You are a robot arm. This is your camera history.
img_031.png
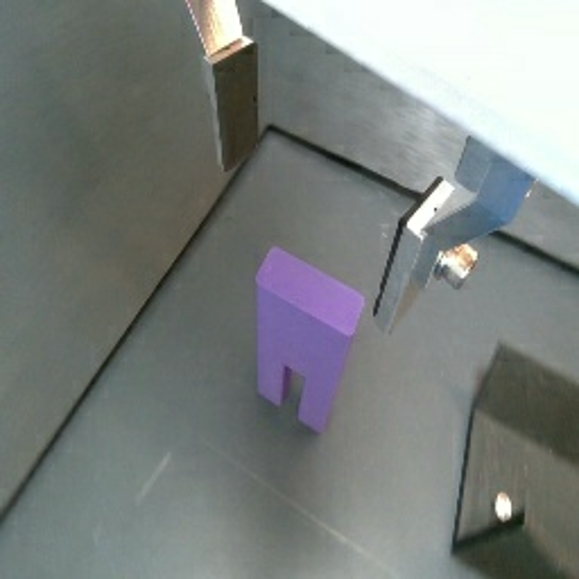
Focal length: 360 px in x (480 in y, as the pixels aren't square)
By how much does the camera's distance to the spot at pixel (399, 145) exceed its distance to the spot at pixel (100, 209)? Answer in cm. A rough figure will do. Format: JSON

{"answer_cm": 9}

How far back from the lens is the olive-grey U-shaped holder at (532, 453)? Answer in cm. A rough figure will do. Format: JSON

{"answer_cm": 24}

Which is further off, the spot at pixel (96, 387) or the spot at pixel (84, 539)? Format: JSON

{"answer": "spot at pixel (96, 387)"}

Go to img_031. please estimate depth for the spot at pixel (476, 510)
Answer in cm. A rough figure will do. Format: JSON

{"answer_cm": 22}

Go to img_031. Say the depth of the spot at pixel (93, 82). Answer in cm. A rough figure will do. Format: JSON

{"answer_cm": 26}

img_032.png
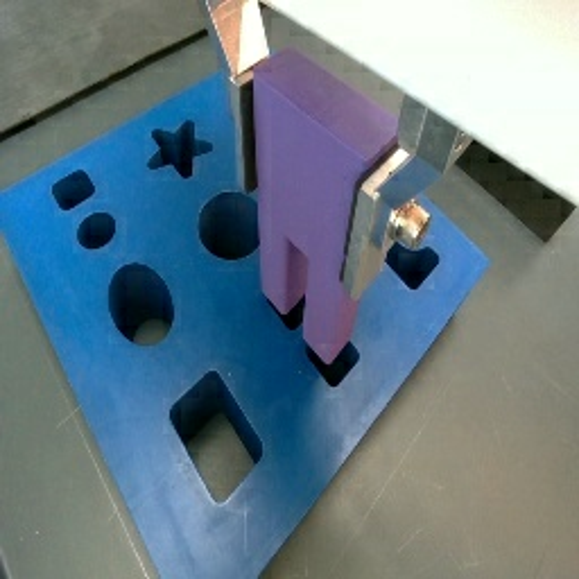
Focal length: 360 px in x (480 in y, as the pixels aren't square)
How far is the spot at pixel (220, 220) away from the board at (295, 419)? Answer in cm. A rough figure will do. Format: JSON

{"answer_cm": 12}

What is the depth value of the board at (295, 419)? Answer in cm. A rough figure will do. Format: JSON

{"answer_cm": 18}

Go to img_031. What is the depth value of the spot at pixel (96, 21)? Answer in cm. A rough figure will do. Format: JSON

{"answer_cm": 26}

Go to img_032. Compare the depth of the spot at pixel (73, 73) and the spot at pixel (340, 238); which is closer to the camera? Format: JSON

{"answer": "spot at pixel (340, 238)"}

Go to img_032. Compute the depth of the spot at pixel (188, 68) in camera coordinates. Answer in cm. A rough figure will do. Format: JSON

{"answer_cm": 37}

